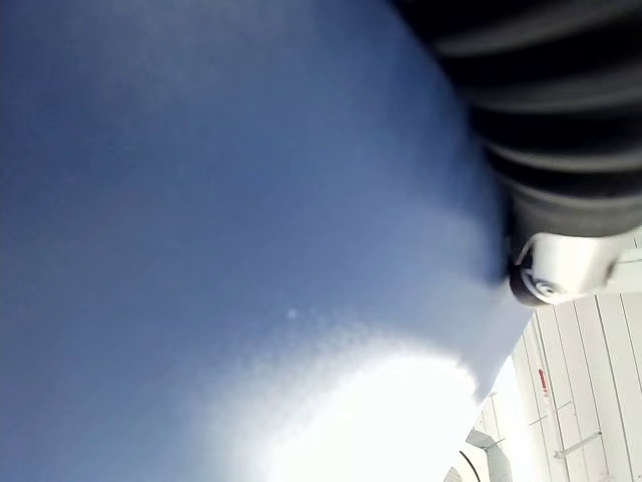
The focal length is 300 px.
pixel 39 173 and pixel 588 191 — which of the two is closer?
pixel 39 173

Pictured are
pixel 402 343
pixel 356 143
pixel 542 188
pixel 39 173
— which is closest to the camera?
pixel 39 173

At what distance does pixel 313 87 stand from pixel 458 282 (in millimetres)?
110

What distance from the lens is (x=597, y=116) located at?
0.07 meters

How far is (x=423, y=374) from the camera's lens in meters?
0.13

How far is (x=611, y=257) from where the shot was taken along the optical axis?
0.443 ft

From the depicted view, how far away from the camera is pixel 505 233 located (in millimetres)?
150

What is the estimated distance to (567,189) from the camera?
0.11 m

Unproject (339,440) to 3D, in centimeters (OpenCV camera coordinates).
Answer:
(0.3, 6.4, 10.4)

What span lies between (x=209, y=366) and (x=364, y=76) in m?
0.07

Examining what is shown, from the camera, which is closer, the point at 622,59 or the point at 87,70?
the point at 87,70

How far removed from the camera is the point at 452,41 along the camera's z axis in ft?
0.22

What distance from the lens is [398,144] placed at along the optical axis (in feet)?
0.23

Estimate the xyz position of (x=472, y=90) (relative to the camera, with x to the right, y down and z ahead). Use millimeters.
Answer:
(35, -39, 75)

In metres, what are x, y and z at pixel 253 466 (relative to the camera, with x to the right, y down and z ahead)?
(-0.021, 0.059, 0.084)

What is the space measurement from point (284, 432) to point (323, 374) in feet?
0.06

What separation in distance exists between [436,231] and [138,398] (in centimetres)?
10.1

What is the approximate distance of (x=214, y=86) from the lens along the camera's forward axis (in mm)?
41

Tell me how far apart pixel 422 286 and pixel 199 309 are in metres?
0.08

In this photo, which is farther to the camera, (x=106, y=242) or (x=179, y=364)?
(x=179, y=364)

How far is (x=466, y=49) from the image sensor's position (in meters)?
0.07

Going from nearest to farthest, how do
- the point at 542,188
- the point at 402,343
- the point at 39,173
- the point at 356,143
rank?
the point at 39,173
the point at 356,143
the point at 542,188
the point at 402,343
